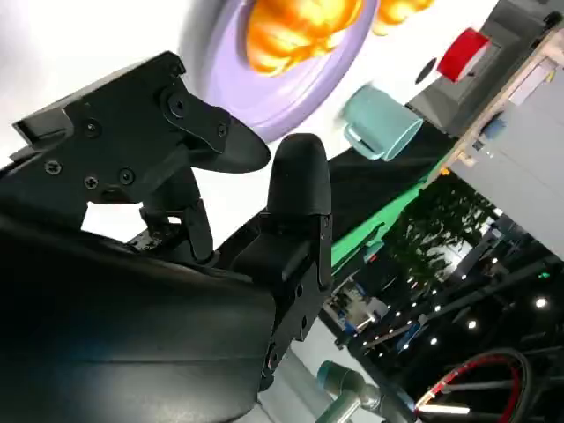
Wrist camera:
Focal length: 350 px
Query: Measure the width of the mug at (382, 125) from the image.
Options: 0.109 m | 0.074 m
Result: 0.109 m
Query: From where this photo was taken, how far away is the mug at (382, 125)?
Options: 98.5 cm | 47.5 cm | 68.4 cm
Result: 47.5 cm
